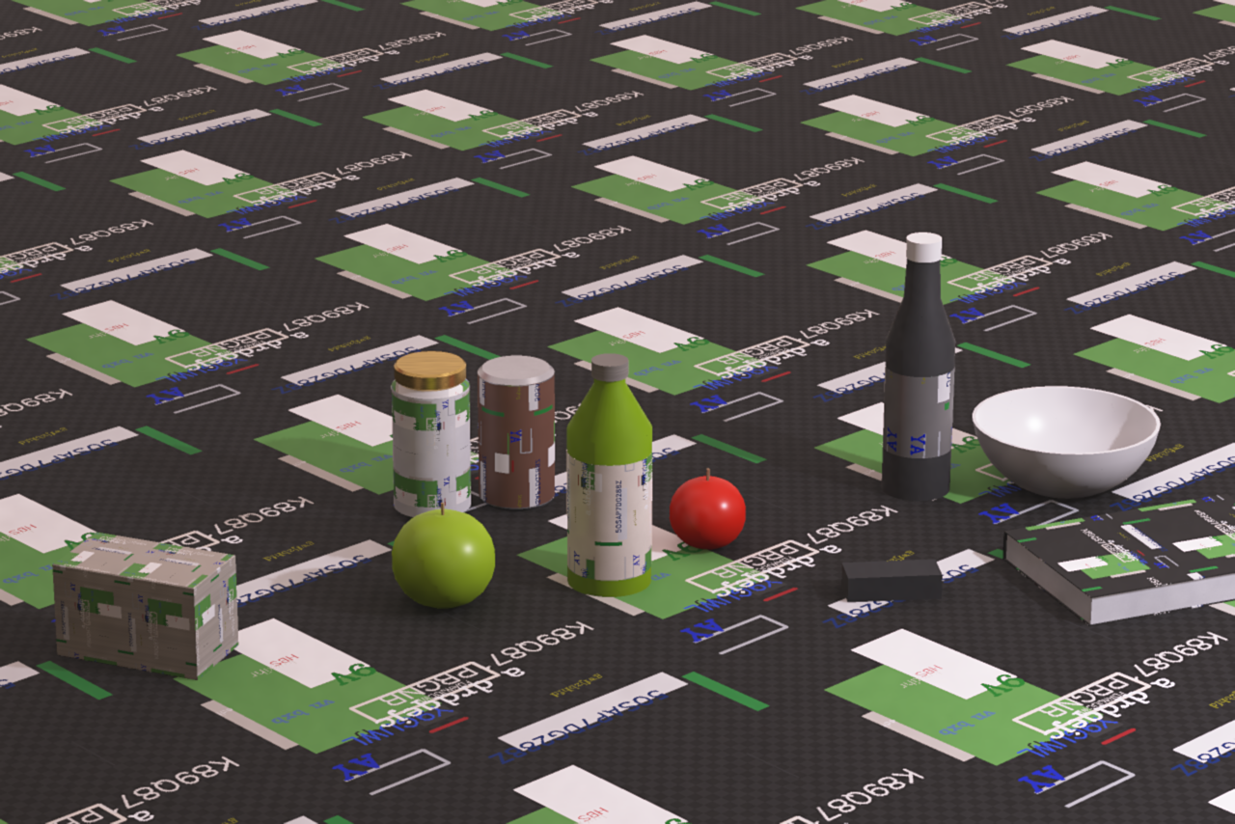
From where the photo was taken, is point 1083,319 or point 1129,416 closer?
point 1129,416

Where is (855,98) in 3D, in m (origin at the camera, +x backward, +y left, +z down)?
(-4.402, -0.280, -0.369)

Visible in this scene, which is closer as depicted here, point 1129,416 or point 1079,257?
point 1129,416

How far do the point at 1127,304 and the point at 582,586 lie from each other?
89.3cm

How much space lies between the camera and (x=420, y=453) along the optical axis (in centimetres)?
317.5

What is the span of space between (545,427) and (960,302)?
675 millimetres

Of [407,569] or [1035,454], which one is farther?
[1035,454]

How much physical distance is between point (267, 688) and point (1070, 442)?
828 mm

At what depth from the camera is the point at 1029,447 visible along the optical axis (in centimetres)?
333.1

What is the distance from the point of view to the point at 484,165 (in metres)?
4.154

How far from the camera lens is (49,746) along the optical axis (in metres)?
2.800

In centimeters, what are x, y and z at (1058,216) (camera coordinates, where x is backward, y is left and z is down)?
(-399.1, -47.1, -20.9)

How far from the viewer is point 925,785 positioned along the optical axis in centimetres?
274.3

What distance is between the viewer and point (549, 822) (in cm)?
268.7

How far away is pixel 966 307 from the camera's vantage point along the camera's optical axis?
372.1 cm

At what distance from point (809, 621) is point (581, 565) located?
0.639ft

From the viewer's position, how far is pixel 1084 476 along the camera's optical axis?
320.9 cm
